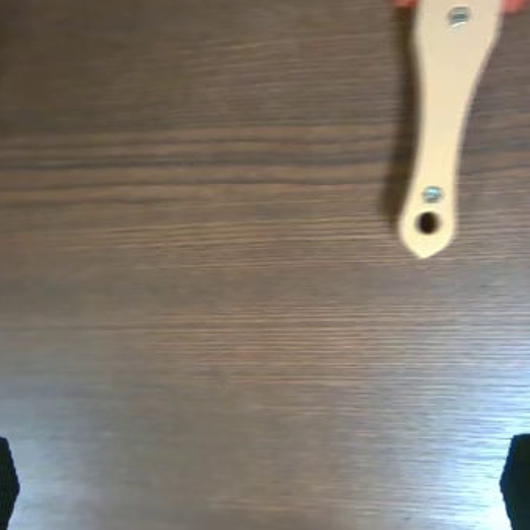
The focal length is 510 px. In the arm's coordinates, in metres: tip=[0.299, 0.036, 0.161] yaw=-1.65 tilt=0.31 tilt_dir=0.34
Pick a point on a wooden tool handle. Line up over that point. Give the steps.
Wooden tool handle: at (459, 21)
Going straight down, the gripper lands at: (295, 296)
Offset right in the image ≈ 0.069 m
Offset up in the image ≈ 0.127 m
Image right, in the arm's axes = (cos(yaw), sin(yaw)) = (cos(-1.65), sin(-1.65)) = (-0.079, -0.997)
Image up, in the arm's axes = (-sin(yaw), cos(yaw)) = (0.997, -0.079)
Move = offset right × image right + offset up × image up = 0.069 × (-0.079, -0.997) + 0.127 × (0.997, -0.079) = (0.121, -0.079) m
Target = tip + move = (0.299, 0.036) + (0.121, -0.079) = (0.420, -0.043) m
Distance to move = √(0.121² + (-0.079)²) = 0.145 m
Already lined up (within 0.02 m)? 0.145 ≥ 0.02, so no
